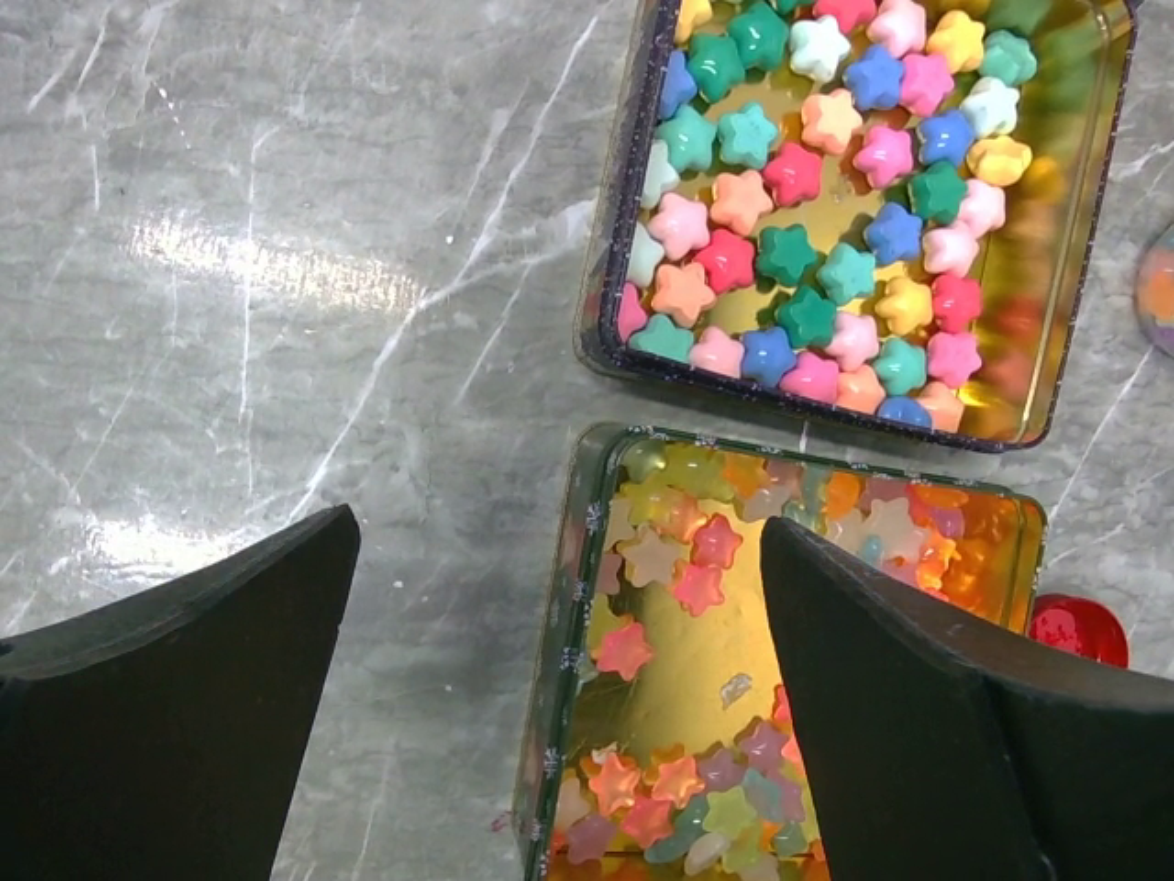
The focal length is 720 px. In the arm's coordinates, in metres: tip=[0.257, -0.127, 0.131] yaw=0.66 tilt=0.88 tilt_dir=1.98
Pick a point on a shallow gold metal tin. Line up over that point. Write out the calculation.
Shallow gold metal tin: at (1033, 261)
Where the gripper would land: (479, 480)
Offset right in the picture: about 0.211 m
Offset up in the picture: about 0.086 m
Picture right, in the arm's axes = (cos(yaw), sin(yaw)) = (cos(0.66), sin(0.66)) = (0.790, 0.613)
Picture up, in the arm's axes = (-sin(yaw), cos(yaw)) = (-0.613, 0.790)
Move = offset right * picture right + offset up * picture up = 0.211 * (0.790, 0.613) + 0.086 * (-0.613, 0.790) = (0.114, 0.197) m
Target = tip + move = (0.257, -0.127) + (0.114, 0.197) = (0.371, 0.070) m
Distance to move = sqrt(0.114^2 + 0.197^2) = 0.228 m
Lined up already (within 0.02 m)? 0.228 >= 0.02, so no
